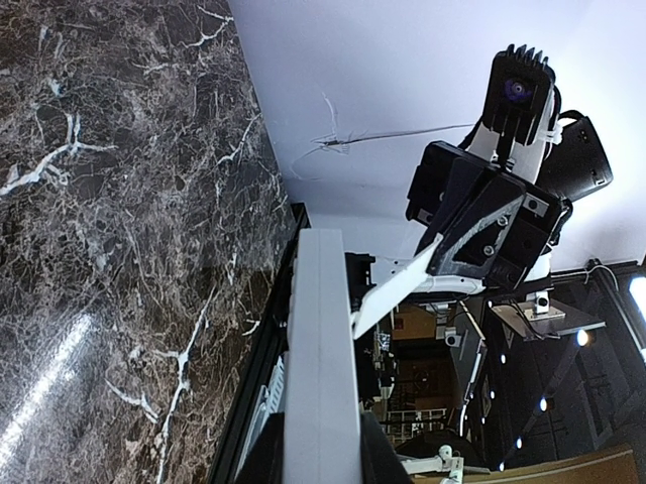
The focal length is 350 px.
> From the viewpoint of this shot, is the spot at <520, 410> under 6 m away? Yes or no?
yes
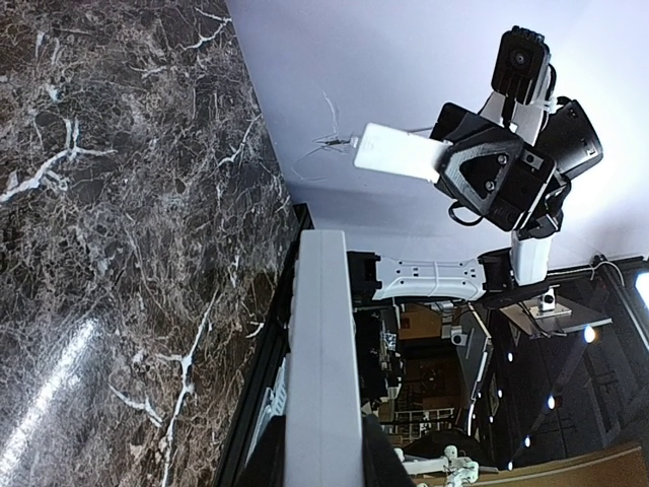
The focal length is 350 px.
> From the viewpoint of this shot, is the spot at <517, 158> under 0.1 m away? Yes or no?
no
